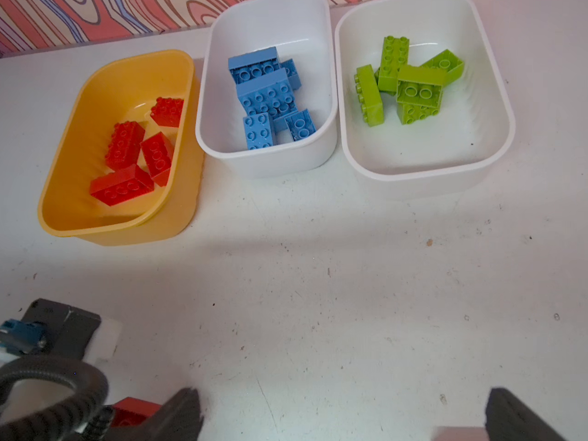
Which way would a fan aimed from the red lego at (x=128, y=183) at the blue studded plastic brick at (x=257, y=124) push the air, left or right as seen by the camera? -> Right.
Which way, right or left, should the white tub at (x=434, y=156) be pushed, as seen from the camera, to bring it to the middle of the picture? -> Left.
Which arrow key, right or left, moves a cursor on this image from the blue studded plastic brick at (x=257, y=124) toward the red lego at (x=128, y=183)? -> Left.
